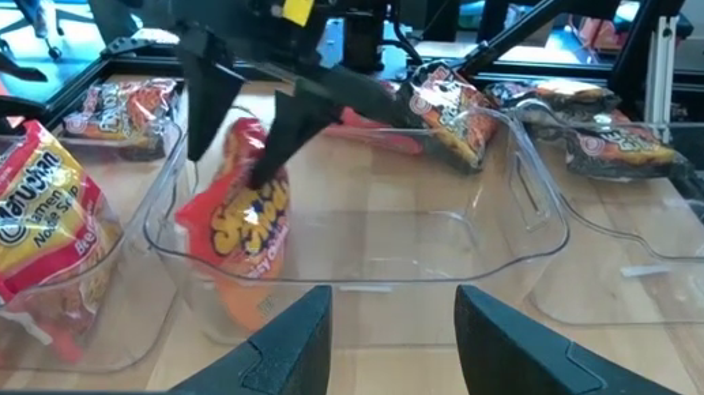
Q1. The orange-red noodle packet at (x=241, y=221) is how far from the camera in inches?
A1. approximately 11.7 inches

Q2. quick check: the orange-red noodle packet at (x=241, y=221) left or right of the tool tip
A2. left

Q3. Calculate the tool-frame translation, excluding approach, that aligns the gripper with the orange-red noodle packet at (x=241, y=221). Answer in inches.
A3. left: 3.3 inches; down: 1.7 inches

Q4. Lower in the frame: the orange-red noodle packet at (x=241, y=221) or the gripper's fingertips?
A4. the gripper's fingertips

